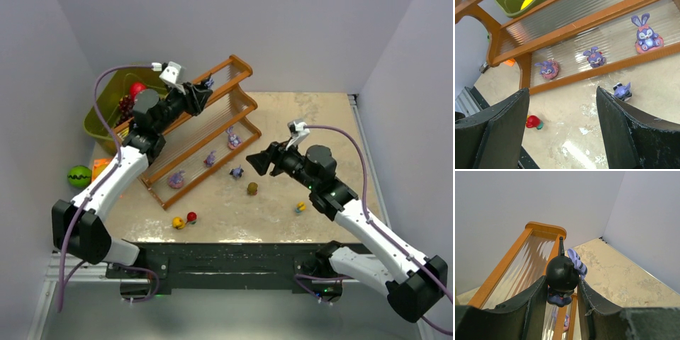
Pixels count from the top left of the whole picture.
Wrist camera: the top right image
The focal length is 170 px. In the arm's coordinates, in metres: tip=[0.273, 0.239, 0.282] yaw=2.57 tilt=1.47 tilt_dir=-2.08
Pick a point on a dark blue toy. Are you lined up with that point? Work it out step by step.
Dark blue toy: at (623, 91)
Where the gripper would land if lowered straight down: (625, 140)
Offset right in the image ≈ 0.022 m
Offset up in the image ≈ 0.093 m
Image right, in the arm's axes = (cos(yaw), sin(yaw)) = (cos(2.57), sin(2.57)) = (-0.841, 0.541)
Image up, in the arm's axes = (-sin(yaw), cos(yaw)) = (-0.541, -0.841)
Move = offset right × image right + offset up × image up = 0.022 × (-0.841, 0.541) + 0.093 × (-0.541, -0.841) = (-0.069, -0.066) m
New position = tip + move = (0.273, 0.239) + (-0.069, -0.066) = (0.204, 0.173) m
Distance to move = √((-0.069)² + (-0.066)²) = 0.095 m
Lined up (within 0.02 m)? 0.095 ≥ 0.02, so no
